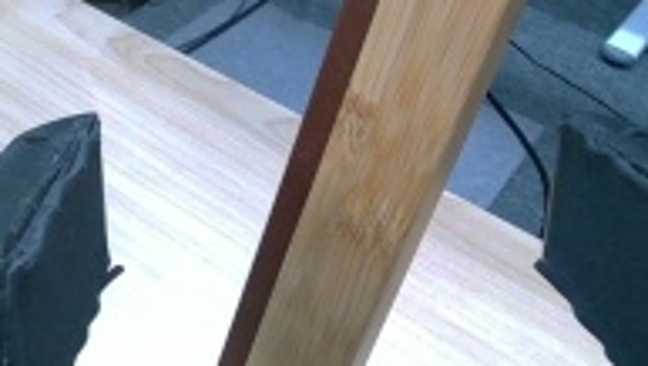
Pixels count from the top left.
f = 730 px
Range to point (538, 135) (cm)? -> About 138.2 cm.
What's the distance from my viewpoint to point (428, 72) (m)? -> About 0.109 m.
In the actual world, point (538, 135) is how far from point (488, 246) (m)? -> About 1.071 m.
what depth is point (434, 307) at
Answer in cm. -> About 34.0 cm.
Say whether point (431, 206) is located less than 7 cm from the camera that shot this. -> No.
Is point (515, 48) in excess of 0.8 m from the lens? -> Yes.
